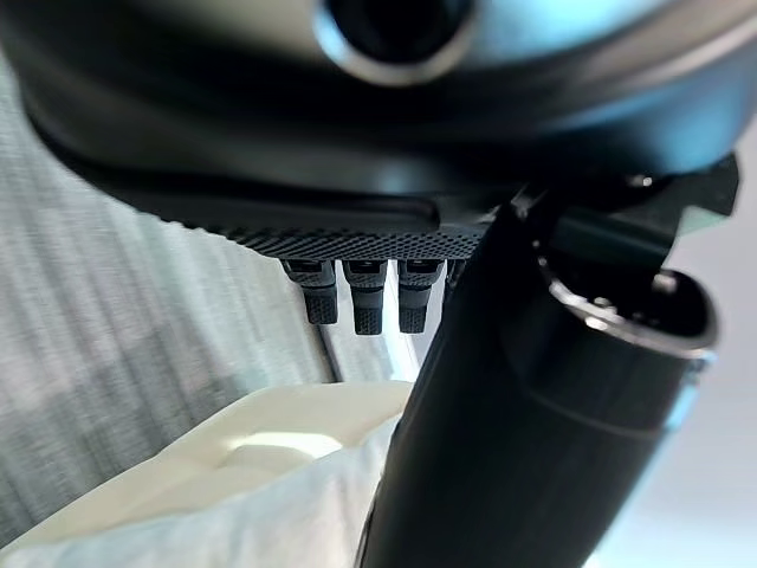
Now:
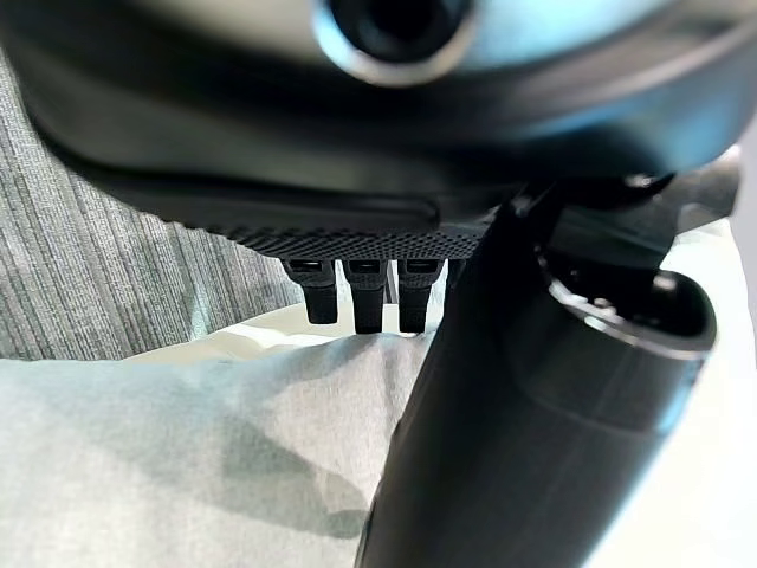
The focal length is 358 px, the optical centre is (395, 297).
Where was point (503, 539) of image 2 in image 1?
on the gripper
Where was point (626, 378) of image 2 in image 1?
on the gripper
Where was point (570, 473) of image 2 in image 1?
on the gripper
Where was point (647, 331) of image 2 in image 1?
on the gripper
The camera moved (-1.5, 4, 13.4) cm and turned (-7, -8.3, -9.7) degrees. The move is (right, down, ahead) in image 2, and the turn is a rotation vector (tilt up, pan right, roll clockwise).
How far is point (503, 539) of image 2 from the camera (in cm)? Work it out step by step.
In image 1: it moves with the camera, so can't triangulate
Depth: about 6.8 cm
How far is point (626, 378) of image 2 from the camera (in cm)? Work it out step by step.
In image 1: it moves with the camera, so can't triangulate
Depth: about 5.2 cm
